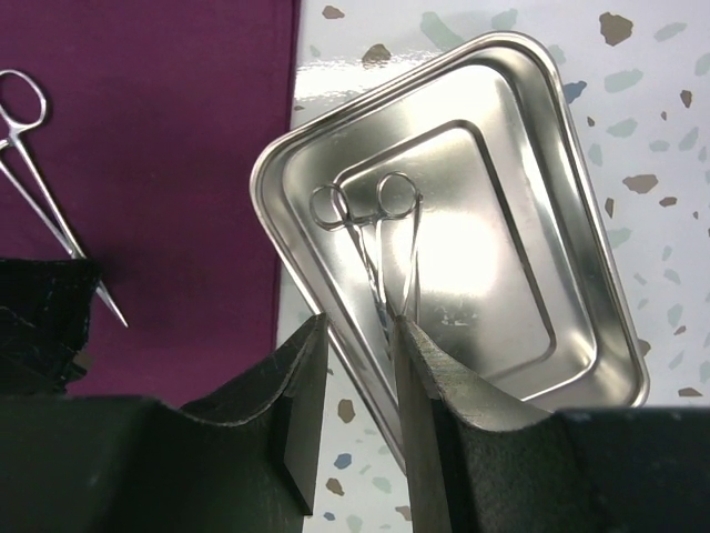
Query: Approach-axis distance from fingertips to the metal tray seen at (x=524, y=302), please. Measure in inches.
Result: Close to 3.4 in.
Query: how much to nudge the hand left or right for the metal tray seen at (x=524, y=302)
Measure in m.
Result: Estimate: 0.106 m right.
